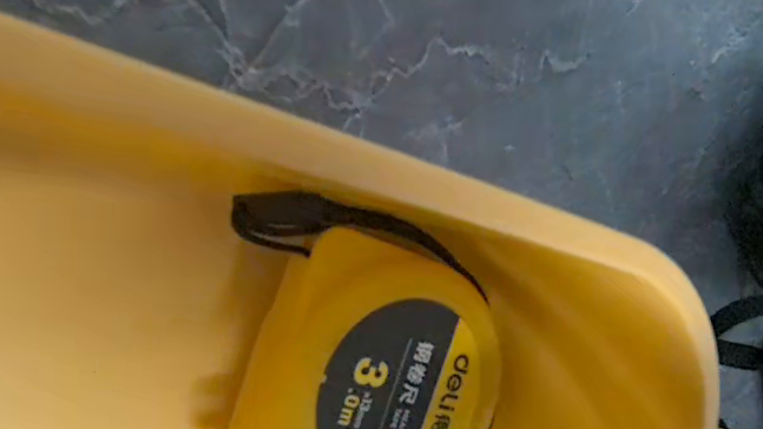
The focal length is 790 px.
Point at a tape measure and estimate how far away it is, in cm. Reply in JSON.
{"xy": [367, 394], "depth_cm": 16.1}
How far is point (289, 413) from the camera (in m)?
0.15
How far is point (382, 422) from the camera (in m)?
0.17
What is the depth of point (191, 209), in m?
0.16
